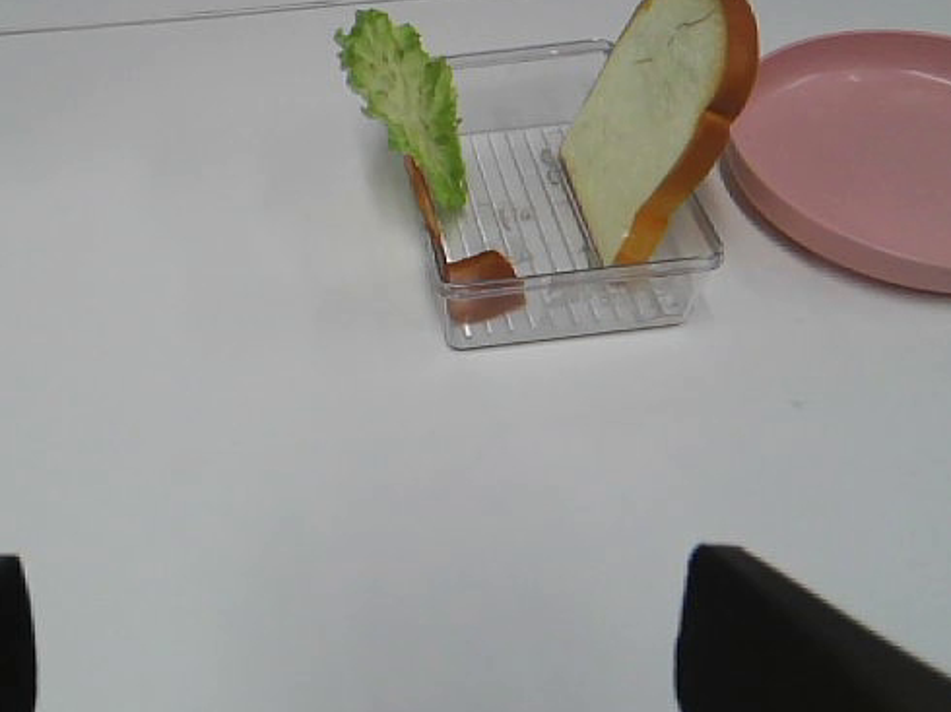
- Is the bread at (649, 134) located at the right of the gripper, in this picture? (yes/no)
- yes
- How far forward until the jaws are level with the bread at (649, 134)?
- 37.6 cm
